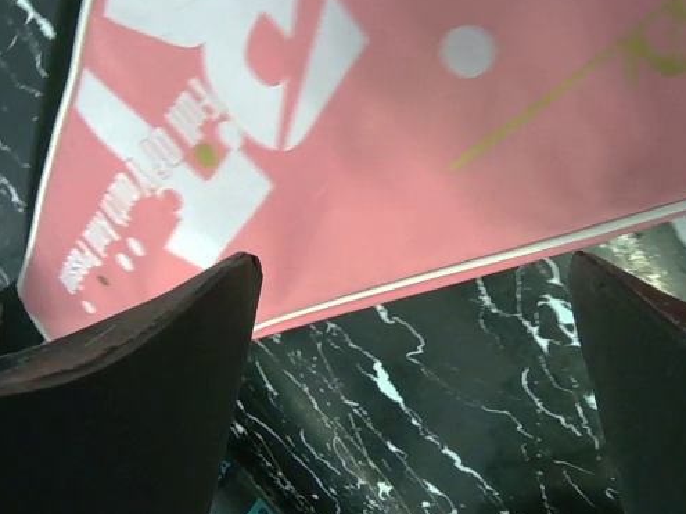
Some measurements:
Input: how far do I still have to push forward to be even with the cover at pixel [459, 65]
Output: 5.5 cm
